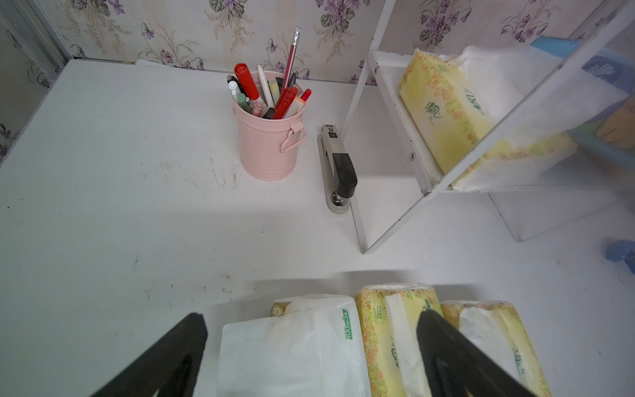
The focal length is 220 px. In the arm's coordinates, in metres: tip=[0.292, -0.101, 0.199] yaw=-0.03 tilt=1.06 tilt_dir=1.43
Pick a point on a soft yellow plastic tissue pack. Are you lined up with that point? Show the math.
Soft yellow plastic tissue pack: pixel (417, 295)
Spot straight below the gripper: (285, 339)
Gap right in the image ≈ 0.151 m
Gap up in the image ≈ 0.042 m
Image right, in the arm's axes = (cos(yaw), sin(yaw)) = (cos(-0.03), sin(-0.03)) = (1.000, -0.030)
Image up, in the arm's axes = (-sin(yaw), cos(yaw)) = (0.030, 1.000)
Move = gap right · image right + gap up · image up = 0.151 · (1.000, -0.030) + 0.042 · (0.030, 1.000) = (0.152, 0.037) m
Goal = tip + move = (0.292, -0.101) + (0.152, 0.037) = (0.444, -0.064) m
Distance to move = √(0.152² + 0.037²) = 0.156 m
Lined up (within 0.02 m)? 0.156 ≥ 0.02, so no
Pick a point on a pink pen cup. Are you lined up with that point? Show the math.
Pink pen cup: pixel (270, 139)
Spot straight below the gripper: (285, 339)
Gap right in the image ≈ -0.036 m
Gap up in the image ≈ 0.203 m
Image right, in the arm's axes = (cos(yaw), sin(yaw)) = (cos(-0.03), sin(-0.03)) = (1.000, -0.030)
Image up, in the arm's axes = (-sin(yaw), cos(yaw)) = (0.030, 1.000)
Move = gap right · image right + gap up · image up = -0.036 · (1.000, -0.030) + 0.203 · (0.030, 1.000) = (-0.030, 0.204) m
Goal = tip + move = (0.292, -0.101) + (-0.030, 0.204) = (0.262, 0.103) m
Distance to move = √((-0.030)² + 0.204²) = 0.206 m
Lined up (within 0.02 m)? 0.206 ≥ 0.02, so no
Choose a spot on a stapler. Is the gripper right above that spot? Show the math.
Stapler: pixel (338, 175)
Spot straight below the gripper: (285, 339)
Gap right in the image ≈ 0.061 m
Gap up in the image ≈ 0.184 m
Image right, in the arm's axes = (cos(yaw), sin(yaw)) = (cos(-0.03), sin(-0.03)) = (1.000, -0.030)
Image up, in the arm's axes = (-sin(yaw), cos(yaw)) = (0.030, 1.000)
Move = gap right · image right + gap up · image up = 0.061 · (1.000, -0.030) + 0.184 · (0.030, 1.000) = (0.067, 0.182) m
Goal = tip + move = (0.292, -0.101) + (0.067, 0.182) = (0.359, 0.081) m
Distance to move = √(0.067² + 0.182²) = 0.194 m
Lined up (within 0.02 m)? 0.194 ≥ 0.02, so no
